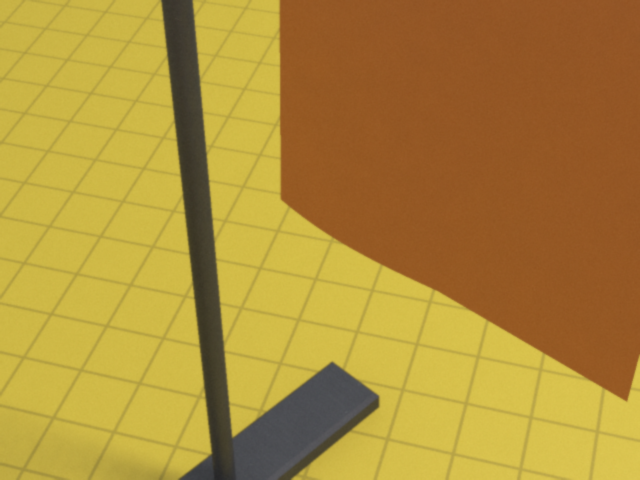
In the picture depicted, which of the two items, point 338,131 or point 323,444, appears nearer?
point 338,131

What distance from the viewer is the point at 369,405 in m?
0.53

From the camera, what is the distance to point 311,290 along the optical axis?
1.959 feet

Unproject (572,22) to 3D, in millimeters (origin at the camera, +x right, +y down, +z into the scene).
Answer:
(49, -43, 231)

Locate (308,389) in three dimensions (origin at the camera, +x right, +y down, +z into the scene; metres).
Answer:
(-0.005, 0.068, 0.533)

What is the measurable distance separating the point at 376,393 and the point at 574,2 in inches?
13.40

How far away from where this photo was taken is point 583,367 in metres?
0.28

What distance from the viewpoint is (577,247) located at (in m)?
0.26

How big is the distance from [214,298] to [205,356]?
0.03 metres

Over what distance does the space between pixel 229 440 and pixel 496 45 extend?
269 millimetres

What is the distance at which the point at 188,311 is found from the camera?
0.59m

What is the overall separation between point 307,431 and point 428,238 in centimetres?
24.0

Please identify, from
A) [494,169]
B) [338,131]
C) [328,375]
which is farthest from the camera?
[328,375]

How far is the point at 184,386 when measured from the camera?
55.1cm

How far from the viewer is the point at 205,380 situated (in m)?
0.45

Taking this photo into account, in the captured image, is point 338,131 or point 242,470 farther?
point 242,470

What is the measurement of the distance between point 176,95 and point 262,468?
200mm

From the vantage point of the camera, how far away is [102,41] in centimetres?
76.8

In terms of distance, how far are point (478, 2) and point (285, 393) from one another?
33.0 cm

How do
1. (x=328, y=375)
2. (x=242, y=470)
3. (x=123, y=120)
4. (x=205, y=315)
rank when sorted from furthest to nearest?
(x=123, y=120)
(x=328, y=375)
(x=242, y=470)
(x=205, y=315)

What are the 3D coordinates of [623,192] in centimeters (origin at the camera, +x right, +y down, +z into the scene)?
(6.3, -1.0, 24.3)

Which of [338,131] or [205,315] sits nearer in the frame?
[338,131]

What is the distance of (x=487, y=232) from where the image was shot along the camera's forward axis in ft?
0.91
